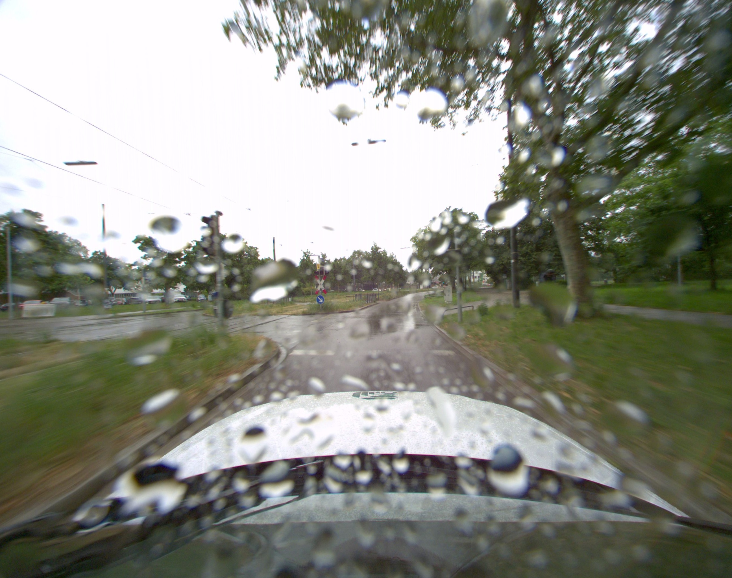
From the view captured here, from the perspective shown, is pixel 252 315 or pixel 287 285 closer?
pixel 252 315

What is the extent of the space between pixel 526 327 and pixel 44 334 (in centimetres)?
1510

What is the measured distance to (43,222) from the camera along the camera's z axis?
24923 millimetres

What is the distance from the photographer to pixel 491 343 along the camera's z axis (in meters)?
6.77

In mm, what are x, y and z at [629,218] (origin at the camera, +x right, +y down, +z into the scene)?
(15538, -4066, 16447)

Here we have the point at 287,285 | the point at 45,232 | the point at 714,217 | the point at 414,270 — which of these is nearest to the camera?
the point at 714,217

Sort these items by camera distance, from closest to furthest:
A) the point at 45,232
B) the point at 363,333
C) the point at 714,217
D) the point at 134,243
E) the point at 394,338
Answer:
the point at 394,338 → the point at 363,333 → the point at 714,217 → the point at 45,232 → the point at 134,243

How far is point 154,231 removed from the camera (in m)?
30.7

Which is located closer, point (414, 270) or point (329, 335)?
point (329, 335)

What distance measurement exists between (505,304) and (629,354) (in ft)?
31.7

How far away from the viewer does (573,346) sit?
538 centimetres

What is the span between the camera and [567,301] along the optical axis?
335 inches

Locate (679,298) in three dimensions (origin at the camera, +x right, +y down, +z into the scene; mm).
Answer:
(12153, 427, 10796)

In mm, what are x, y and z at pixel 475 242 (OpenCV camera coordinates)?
(13610, -5740, 35641)

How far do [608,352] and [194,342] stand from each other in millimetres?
8596

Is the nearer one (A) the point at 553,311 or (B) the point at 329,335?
(A) the point at 553,311

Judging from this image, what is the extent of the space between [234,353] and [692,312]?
12.7 metres

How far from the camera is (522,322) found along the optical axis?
826cm

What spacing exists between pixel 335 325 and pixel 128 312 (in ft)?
67.6

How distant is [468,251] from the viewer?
38756 mm

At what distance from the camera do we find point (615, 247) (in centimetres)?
3200

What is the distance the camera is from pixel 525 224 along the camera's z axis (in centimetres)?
3130

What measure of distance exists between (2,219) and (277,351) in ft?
109
